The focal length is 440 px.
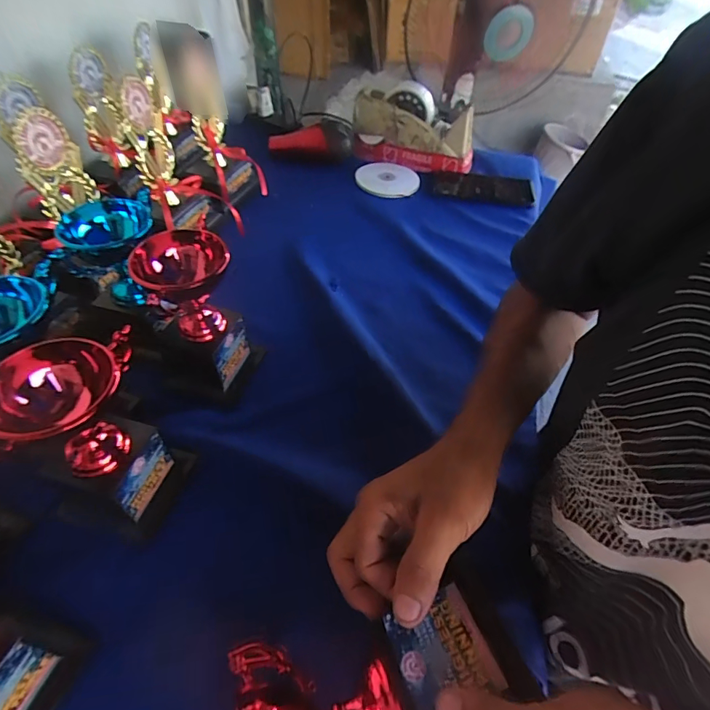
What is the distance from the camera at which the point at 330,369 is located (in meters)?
0.485

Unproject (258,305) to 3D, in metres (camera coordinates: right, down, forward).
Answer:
(-0.113, -0.058, 0.517)

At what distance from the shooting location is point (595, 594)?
283 mm

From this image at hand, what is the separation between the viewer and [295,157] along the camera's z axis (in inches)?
29.32

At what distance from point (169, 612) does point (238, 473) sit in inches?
4.63

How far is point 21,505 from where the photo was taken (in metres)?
0.374

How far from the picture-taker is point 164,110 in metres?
0.680

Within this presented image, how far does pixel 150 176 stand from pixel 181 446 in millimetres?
344

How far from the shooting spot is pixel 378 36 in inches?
80.57

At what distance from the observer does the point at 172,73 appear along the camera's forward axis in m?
0.551

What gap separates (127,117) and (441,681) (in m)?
0.592

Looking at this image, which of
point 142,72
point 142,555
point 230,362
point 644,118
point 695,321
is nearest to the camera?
point 695,321

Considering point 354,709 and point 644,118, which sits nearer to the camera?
point 644,118

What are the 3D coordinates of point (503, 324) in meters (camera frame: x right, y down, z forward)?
(0.131, -0.027, 0.390)

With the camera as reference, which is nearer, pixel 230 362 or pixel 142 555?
pixel 142 555

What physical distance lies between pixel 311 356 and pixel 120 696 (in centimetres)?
32.2

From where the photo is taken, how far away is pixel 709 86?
0.202 m

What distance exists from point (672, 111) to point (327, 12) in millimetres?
1989

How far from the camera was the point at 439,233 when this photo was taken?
653mm

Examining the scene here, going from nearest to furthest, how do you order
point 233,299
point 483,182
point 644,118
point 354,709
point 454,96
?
point 644,118, point 354,709, point 233,299, point 483,182, point 454,96

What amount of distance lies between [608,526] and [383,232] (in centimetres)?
50.1

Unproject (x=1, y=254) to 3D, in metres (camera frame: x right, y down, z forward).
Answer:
(-0.330, -0.094, 0.412)

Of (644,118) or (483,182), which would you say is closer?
(644,118)
